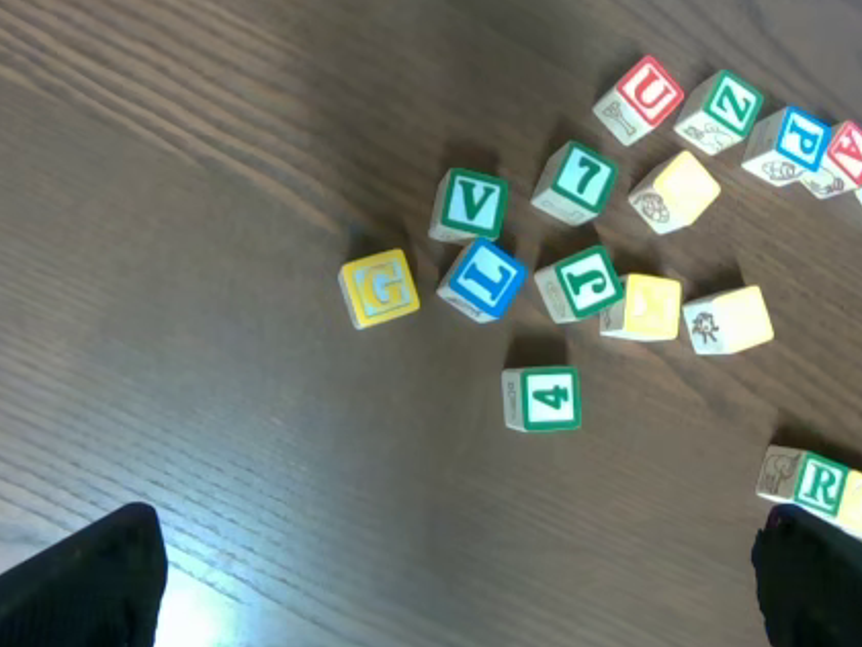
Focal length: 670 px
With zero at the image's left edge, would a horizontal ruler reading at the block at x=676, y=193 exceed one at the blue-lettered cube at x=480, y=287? yes
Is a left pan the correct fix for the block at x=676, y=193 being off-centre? no
